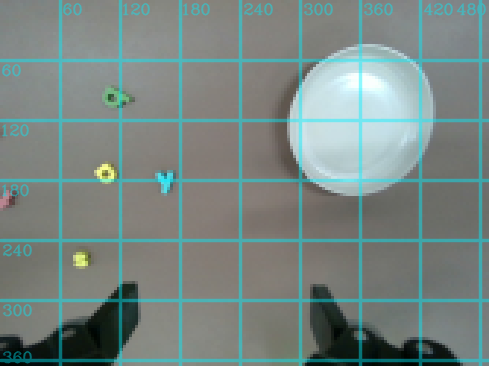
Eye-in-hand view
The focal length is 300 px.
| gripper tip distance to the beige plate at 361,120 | 13.3in. |
